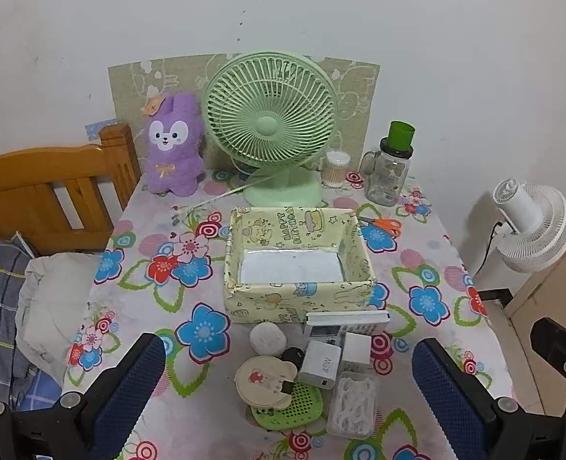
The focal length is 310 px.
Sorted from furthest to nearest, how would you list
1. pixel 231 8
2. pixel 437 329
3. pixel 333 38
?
1. pixel 333 38
2. pixel 231 8
3. pixel 437 329

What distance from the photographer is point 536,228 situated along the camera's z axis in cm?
64.2

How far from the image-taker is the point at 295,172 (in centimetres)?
68.9

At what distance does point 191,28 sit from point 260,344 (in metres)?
0.594

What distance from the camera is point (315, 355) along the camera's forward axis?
0.373m

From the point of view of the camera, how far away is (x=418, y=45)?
1.760ft

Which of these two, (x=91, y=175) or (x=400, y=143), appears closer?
(x=400, y=143)

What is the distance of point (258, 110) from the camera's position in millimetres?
425

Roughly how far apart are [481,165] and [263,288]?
780mm

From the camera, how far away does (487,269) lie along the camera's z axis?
1149 millimetres

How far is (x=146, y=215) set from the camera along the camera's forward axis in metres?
0.595

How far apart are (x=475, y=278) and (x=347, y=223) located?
1081mm

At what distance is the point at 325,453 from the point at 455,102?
0.783 metres

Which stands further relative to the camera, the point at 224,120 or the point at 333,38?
the point at 333,38

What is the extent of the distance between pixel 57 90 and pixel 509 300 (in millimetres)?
2031

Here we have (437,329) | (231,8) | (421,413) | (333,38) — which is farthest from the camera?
(333,38)

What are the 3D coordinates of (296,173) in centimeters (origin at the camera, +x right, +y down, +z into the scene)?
(3.1, -13.0, 68.5)

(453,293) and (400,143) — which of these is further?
(400,143)

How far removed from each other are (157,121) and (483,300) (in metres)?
1.635

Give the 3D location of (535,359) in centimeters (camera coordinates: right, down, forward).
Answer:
(125.2, 61.2, 101.1)

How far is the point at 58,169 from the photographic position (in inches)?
24.90

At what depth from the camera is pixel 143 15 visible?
45.7cm

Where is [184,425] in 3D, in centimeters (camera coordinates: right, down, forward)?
(-12.6, 24.4, 31.2)
